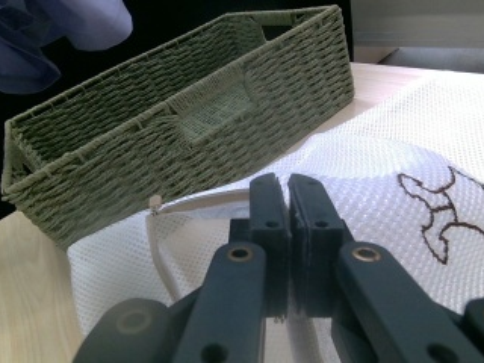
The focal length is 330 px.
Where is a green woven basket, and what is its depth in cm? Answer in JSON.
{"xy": [173, 124], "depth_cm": 30.9}
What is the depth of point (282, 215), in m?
0.085
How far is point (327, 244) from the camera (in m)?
0.077
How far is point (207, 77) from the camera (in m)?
0.313
